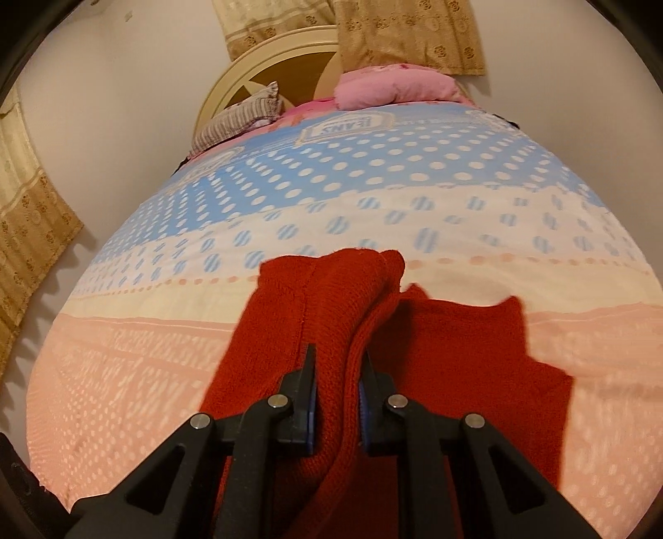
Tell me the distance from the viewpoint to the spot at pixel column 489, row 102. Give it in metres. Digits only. 1.044
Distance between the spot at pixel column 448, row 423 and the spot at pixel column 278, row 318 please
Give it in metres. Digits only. 0.118
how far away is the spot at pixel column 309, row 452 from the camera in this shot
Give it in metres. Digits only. 0.067
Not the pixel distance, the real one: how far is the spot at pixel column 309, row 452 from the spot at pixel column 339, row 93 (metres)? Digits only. 1.186
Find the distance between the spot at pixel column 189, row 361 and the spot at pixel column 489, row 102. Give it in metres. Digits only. 1.833
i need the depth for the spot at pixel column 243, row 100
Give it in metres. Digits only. 1.260
